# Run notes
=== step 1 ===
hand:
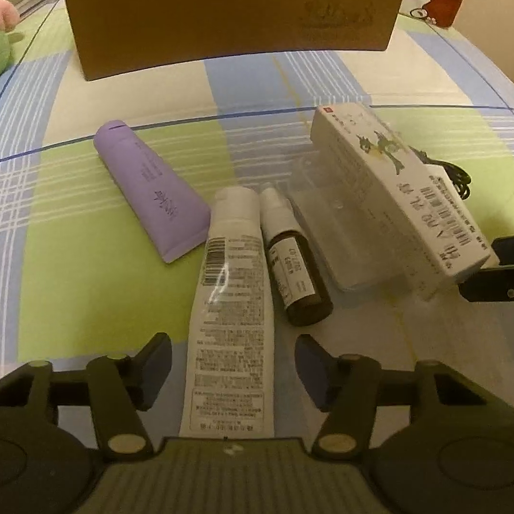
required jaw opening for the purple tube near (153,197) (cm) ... 3.5
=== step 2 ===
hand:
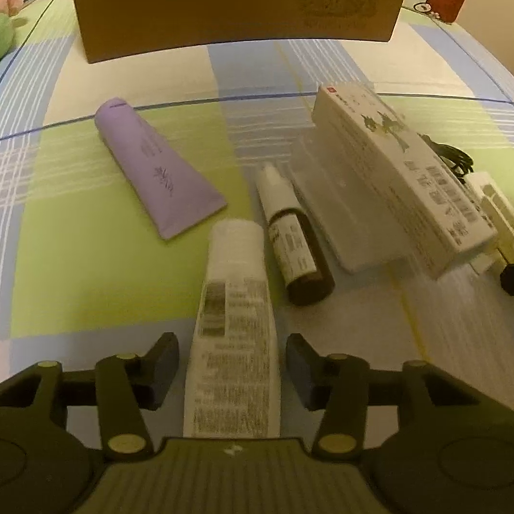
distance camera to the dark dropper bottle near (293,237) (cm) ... 18.1
